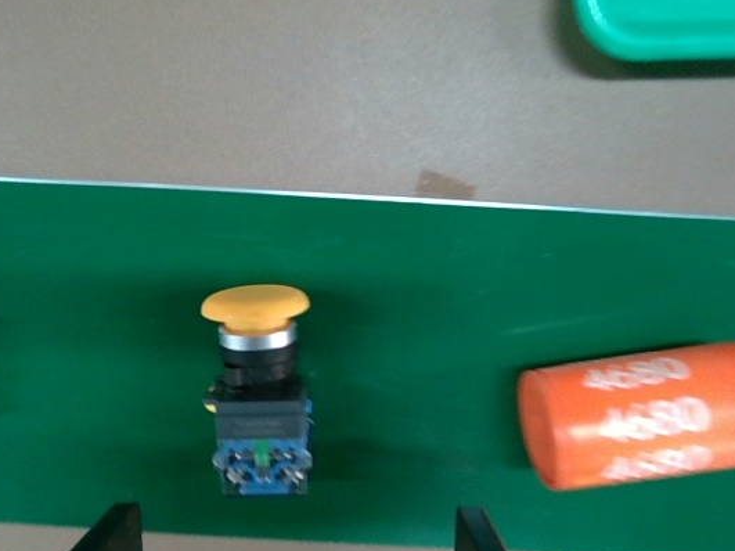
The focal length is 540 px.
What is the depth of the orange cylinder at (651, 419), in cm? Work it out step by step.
True size ≈ 4.7 cm
Endpoints: (643, 353), (659, 478)
Size in the image = sqrt((659 - 643)^2 + (478 - 353)^2) = 126 px
Distance from the camera = focal length * true size / size in the image = 540 * 4.7 / 126 = 20.1 cm
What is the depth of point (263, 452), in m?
0.196
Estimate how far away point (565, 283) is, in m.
0.208
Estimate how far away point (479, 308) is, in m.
0.211
